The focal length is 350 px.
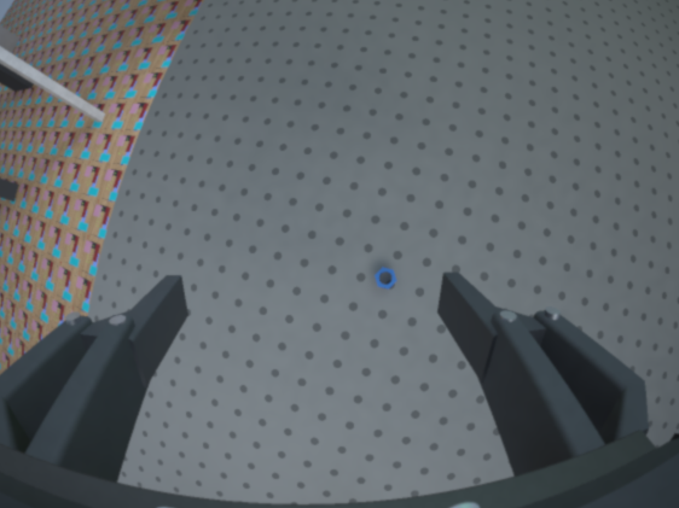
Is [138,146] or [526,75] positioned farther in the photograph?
[138,146]

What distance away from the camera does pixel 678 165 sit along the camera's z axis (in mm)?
203

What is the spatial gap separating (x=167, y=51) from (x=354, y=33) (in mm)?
1420

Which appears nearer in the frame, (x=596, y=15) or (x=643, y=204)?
(x=643, y=204)

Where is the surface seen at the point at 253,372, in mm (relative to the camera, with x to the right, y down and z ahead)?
(-62, 86, 241)

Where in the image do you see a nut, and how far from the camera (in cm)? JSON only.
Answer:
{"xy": [386, 270], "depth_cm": 22.8}

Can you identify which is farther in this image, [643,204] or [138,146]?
[138,146]

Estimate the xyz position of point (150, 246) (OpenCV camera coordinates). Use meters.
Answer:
(-0.160, -0.006, 0.269)

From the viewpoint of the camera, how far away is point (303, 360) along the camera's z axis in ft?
0.775

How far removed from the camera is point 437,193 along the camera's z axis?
236 mm

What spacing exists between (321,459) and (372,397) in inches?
2.40

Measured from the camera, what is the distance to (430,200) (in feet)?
0.775

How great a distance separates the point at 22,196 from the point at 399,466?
6.847 feet

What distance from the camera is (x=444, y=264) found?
0.229 m

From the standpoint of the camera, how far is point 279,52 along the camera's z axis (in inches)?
10.77

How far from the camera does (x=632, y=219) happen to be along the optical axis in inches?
8.19

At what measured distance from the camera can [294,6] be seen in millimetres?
280

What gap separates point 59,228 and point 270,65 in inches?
59.39
